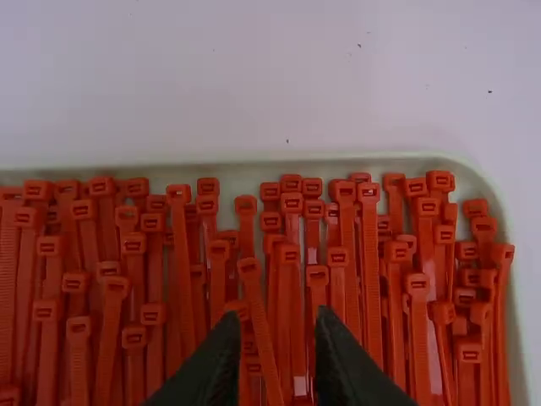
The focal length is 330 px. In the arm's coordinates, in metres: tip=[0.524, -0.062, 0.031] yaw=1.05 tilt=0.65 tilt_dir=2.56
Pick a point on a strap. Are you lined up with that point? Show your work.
Strap: at (248, 266)
Where the gripper would land if lowered straight down: (274, 308)
Error right in the image ≈ -0.011 m
Error up in the image ≈ 0.018 m
Image right, in the arm's axes = (cos(yaw), sin(yaw)) = (cos(1.05), sin(1.05)) = (0.498, 0.867)
Image up, in the arm's axes = (-sin(yaw), cos(yaw)) = (-0.867, 0.498)
Move = error right × image right + error up × image up = -0.011 × (0.498, 0.867) + 0.018 × (-0.867, 0.498) = (-0.021, -0.001) m
Target = tip + move = (0.524, -0.062) + (-0.021, -0.001) = (0.503, -0.063) m
Distance to move = √((-0.021)² + (-0.001)²) = 0.021 m
Lined up (within 0.02 m)? 0.021 ≥ 0.02, so no
